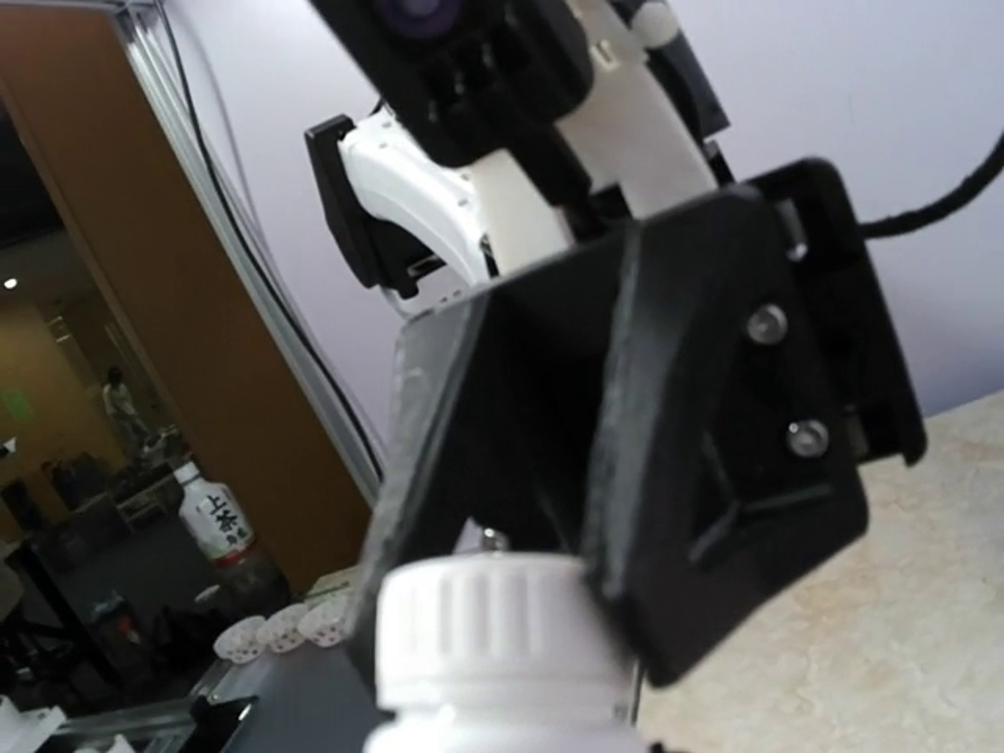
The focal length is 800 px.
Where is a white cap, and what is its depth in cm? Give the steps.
Pixel: (482, 628)
Edge pixels: (501, 555), (504, 703)
Apparent size = √((504 − 501)² + (703 − 555)²) = 148 px
Physical size ≈ 1.5 cm
Distance = focal length × physical size / apparent size = 800 × 1.5 / 148 = 8.1 cm
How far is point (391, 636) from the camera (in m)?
0.085
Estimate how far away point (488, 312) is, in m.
0.146
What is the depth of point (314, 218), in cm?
83.0
